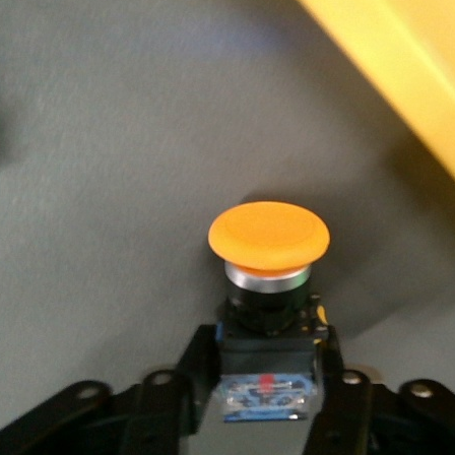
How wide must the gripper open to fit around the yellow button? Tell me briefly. Best guess: 3.8 cm.
